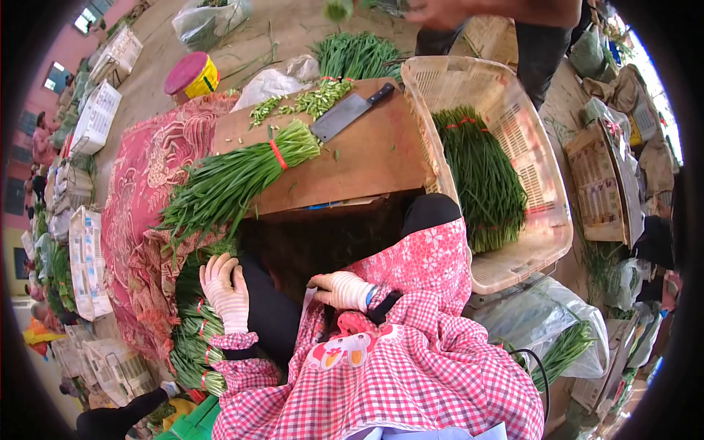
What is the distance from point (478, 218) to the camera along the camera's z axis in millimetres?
710

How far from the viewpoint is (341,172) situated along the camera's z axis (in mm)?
570

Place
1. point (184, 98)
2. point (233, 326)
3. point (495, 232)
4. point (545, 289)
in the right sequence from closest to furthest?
point (233, 326), point (545, 289), point (495, 232), point (184, 98)

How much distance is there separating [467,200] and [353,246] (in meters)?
0.44

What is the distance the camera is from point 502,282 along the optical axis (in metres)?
0.45

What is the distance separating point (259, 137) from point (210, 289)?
0.45m

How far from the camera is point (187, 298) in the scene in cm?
65.7

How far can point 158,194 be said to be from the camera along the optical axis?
55.9 cm

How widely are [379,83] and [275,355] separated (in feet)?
2.56

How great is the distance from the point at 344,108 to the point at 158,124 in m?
1.02

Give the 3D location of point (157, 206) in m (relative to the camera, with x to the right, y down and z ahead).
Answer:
(-0.611, -0.051, 0.539)

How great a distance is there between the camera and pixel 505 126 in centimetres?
67.1

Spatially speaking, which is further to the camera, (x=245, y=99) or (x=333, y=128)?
(x=245, y=99)

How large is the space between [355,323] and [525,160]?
2.670ft

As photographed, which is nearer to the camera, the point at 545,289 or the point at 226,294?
the point at 226,294

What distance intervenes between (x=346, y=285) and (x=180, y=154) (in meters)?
0.75

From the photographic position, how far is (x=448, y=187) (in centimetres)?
47.9

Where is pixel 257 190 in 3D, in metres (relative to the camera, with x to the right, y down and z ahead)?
(-0.223, -0.080, 0.534)

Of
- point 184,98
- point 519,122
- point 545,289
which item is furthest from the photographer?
point 184,98

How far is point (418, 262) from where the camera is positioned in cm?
40.4

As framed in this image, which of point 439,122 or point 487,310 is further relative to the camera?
point 439,122

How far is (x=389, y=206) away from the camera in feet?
2.77

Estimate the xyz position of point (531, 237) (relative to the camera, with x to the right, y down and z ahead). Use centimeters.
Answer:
(73.4, 5.9, 66.4)
